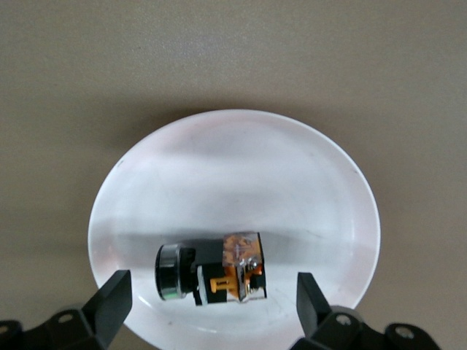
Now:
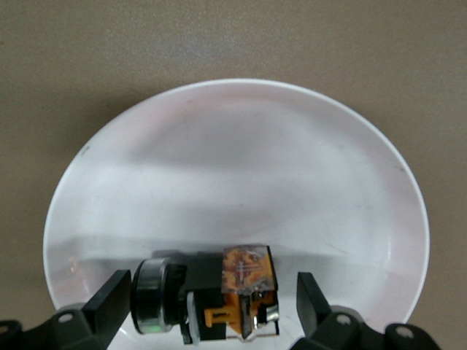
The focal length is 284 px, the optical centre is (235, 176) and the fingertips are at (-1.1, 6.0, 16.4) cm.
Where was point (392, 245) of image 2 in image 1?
[355, 230]
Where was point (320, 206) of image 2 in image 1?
[298, 201]
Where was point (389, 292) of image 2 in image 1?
[354, 267]
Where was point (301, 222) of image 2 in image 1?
[283, 212]
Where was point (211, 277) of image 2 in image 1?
[215, 255]
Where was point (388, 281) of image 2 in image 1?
[353, 258]
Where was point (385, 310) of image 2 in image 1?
[352, 280]
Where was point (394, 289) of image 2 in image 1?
[358, 264]
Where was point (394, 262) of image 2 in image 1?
[357, 244]
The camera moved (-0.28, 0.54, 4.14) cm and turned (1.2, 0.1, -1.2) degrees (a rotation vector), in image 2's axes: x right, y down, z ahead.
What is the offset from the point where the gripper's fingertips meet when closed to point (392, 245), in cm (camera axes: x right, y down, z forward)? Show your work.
In image 1: (355, 230)
Lens distortion: small
Corrected for the turn = (355, 230) rotated by (-1.2, -0.1, 1.2) degrees = (354, 239)
Shift in x = 354 - 392 = -38 px
Pixels from centre = 354 - 235 = 119 px
Depth = (focal length × move right - pixels from centre × move ahead) / shift = (284 × (-0.28) - 119 × 4.14) / (-38) = (-79.52 - 492.66) / (-38) = -572.18 / (-38) = 15.1 cm
Right of the camera = (x - centre x) × depth / focal length = (392 - 235) × 15.1 / 284 = 8.3 cm
Down from the camera = (y - centre y) × depth / focal length = (245 - 176) × 15.1 / 284 = 3.7 cm
Offset = (right, down, depth) - fingertips = (8.3, 3.7, 15.1) - (-1.1, 6.0, 16.4) = (9.4, -2.3, -1.3) cm
Is that point where the fingertips would close? no
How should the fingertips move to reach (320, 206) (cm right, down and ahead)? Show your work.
In image 1: (298, 201)
Lens distortion: small
Corrected for the turn = (298, 201) rotated by (-1.2, -0.1, 1.2) degrees = (297, 208)
Shift in x = 297 - 320 = -23 px
Pixels from centre = 297 - 235 = 62 px
Depth = (focal length × move right - pixels from centre × move ahead) / shift = (284 × (-0.28) - 62 × 4.14) / (-23) = (-79.52 - 256.68) / (-23) = -336.2 / (-23) = 14.6 cm
Right of the camera = (x - centre x) × depth / focal length = (320 - 235) × 14.6 / 284 = 4.4 cm
Down from the camera = (y - centre y) × depth / focal length = (206 - 176) × 14.6 / 284 = 1.5 cm
Offset = (right, down, depth) - fingertips = (4.4, 1.5, 14.6) - (-1.1, 6.0, 16.4) = (5.5, -4.5, -1.8) cm
Is that point where the fingertips would close? no
